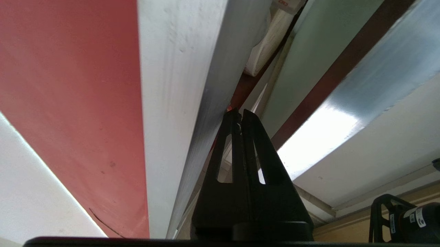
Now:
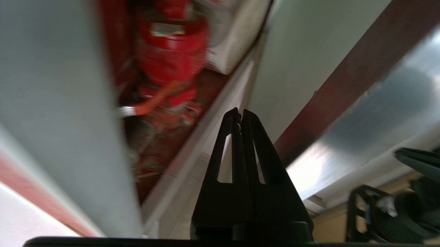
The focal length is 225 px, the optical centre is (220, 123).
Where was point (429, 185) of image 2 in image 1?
out of view
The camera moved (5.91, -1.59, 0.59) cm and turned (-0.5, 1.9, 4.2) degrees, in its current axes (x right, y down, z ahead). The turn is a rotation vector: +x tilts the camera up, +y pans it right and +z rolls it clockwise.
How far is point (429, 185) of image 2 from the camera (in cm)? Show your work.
In image 1: out of view, so can't triangulate
Depth by eye ≈ 35.1 cm
